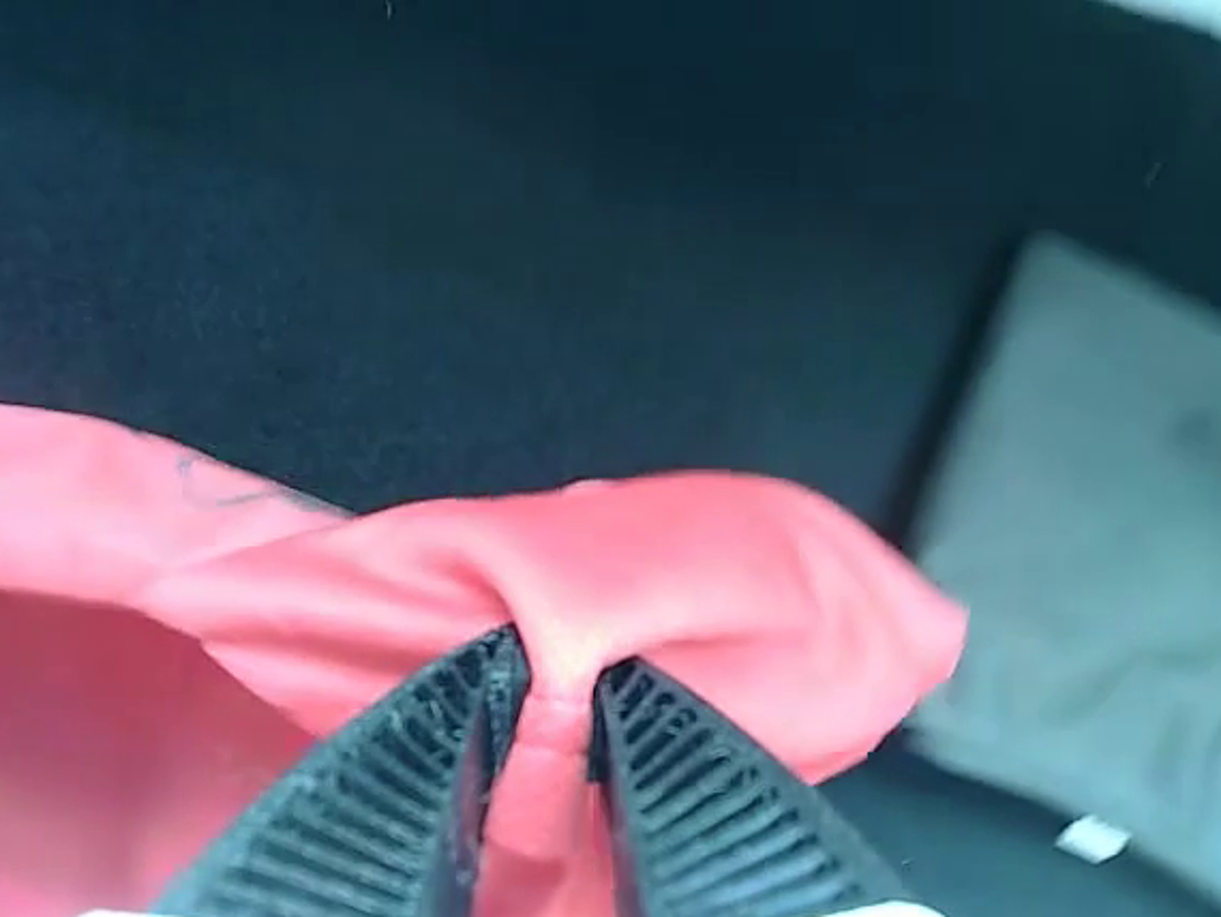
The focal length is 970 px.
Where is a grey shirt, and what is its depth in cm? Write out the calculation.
Position in the image: (1129, 579)
Edges: (1091, 251), (1091, 858)
Span in the image = 858 − 251 = 607 px
Physical span ≈ 18.1 cm
Distance = focal length × physical span ÷ span in the image = 970 × 18.1 ÷ 607 = 28.9 cm
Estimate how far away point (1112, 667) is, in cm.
26.3
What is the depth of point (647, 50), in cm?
30.0
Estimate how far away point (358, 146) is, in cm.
29.1
